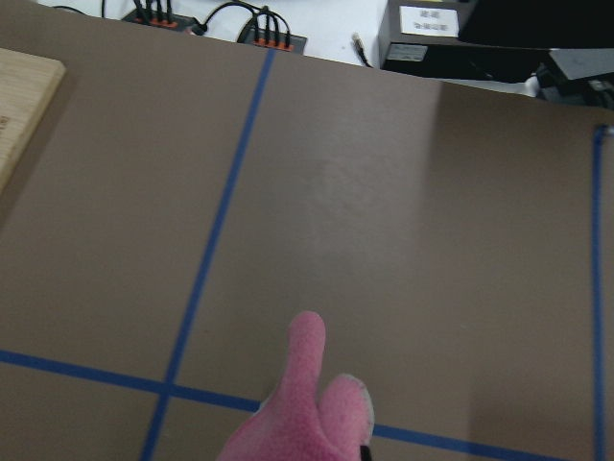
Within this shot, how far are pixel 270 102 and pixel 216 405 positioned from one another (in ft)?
1.07

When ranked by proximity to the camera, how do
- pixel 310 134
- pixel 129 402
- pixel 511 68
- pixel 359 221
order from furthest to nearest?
pixel 511 68 > pixel 310 134 > pixel 359 221 > pixel 129 402

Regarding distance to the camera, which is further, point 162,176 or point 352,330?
point 162,176

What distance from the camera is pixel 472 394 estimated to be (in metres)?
0.41

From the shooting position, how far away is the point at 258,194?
18.54 inches

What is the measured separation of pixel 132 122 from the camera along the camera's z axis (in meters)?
0.49

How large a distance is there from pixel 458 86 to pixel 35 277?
0.51m

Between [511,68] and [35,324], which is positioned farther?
[511,68]

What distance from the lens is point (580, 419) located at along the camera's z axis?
41.0 centimetres

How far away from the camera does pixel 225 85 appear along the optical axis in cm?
51.7

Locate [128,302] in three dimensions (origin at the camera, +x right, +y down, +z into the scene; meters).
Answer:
(-0.172, 0.070, 0.423)

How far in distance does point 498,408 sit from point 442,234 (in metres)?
0.17

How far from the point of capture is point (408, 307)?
1.435 feet

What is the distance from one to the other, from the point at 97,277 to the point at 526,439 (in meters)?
0.43

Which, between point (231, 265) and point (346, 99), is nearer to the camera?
point (231, 265)

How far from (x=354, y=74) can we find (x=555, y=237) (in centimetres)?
29.2

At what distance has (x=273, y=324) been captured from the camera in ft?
1.39

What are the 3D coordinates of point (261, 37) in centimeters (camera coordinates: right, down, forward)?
(-6.6, -26.8, 62.3)

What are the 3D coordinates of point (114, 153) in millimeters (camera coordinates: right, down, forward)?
(-208, -82, 478)

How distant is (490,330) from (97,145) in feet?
1.48

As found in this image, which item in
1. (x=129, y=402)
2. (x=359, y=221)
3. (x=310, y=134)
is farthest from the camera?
(x=310, y=134)

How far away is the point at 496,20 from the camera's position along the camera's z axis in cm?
50.6

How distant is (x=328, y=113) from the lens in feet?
1.68
